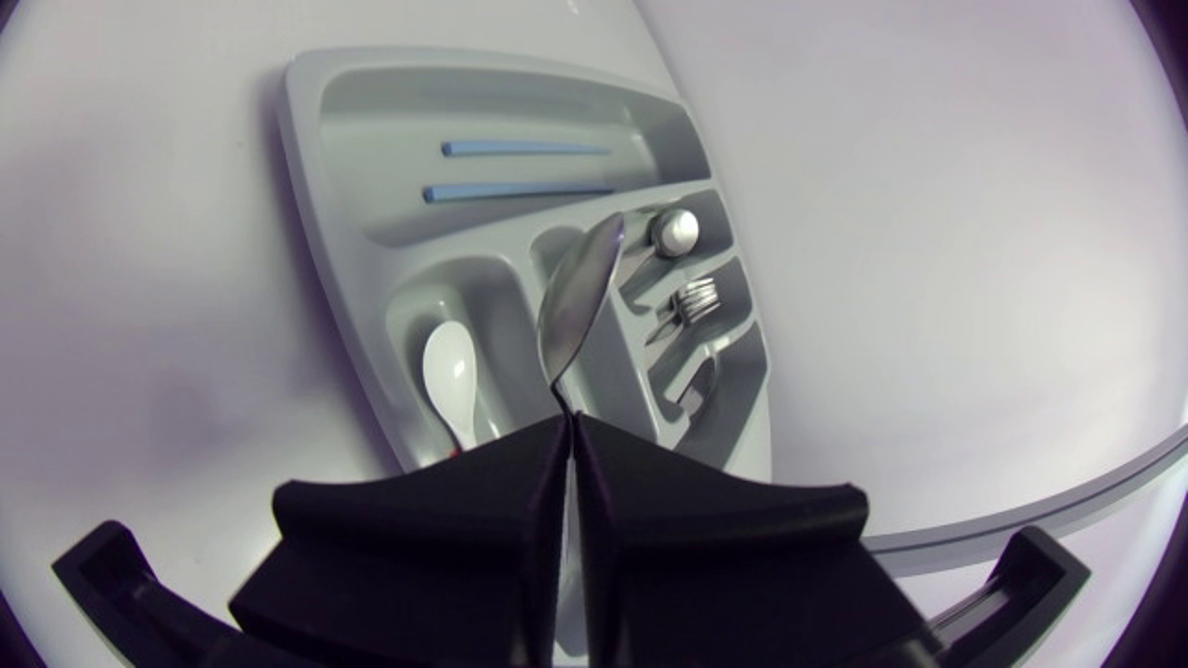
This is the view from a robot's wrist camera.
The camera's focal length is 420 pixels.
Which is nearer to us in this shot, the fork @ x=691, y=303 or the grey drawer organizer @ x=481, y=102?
Closer: the grey drawer organizer
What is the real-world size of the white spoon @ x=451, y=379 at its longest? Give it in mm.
About 44mm.
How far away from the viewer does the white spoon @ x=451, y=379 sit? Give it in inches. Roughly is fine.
Estimated at 7in.
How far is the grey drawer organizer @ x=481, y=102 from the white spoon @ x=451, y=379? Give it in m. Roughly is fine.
Somewhere around 0.14m.
